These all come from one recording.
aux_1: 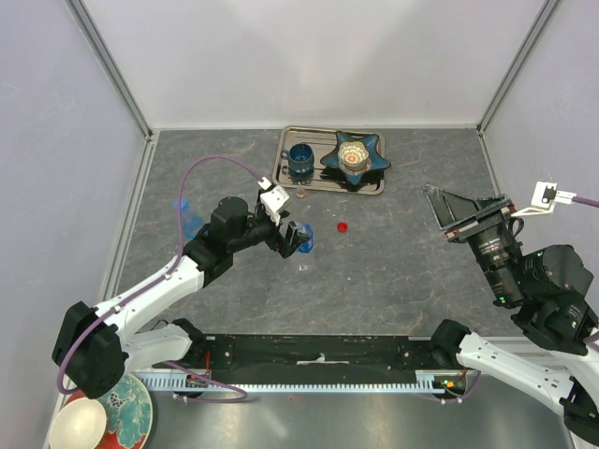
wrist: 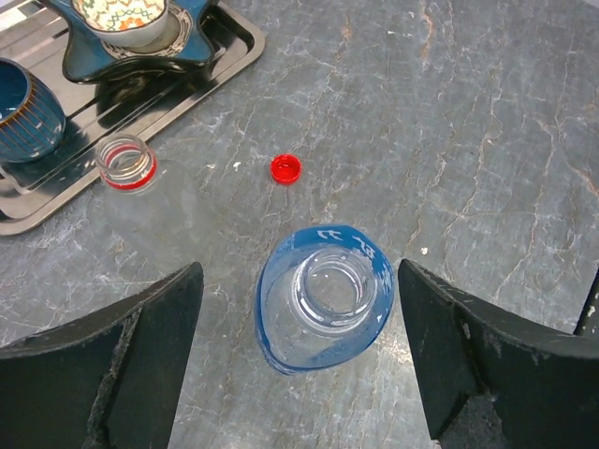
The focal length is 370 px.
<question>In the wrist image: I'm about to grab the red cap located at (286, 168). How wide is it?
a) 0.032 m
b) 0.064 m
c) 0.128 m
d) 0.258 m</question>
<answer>a</answer>
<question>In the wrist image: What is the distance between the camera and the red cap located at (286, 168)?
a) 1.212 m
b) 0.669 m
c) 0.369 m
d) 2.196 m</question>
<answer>c</answer>
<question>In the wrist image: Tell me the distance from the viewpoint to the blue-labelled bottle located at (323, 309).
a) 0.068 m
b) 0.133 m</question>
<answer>b</answer>
